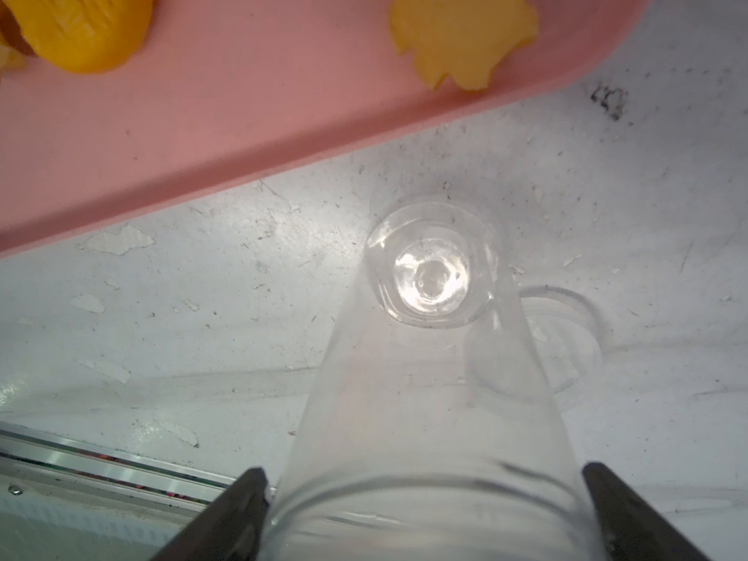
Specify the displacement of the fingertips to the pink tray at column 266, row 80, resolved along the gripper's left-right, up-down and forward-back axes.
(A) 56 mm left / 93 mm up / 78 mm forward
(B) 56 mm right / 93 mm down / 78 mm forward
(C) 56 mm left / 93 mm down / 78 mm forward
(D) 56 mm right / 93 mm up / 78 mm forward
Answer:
(A) 56 mm left / 93 mm up / 78 mm forward
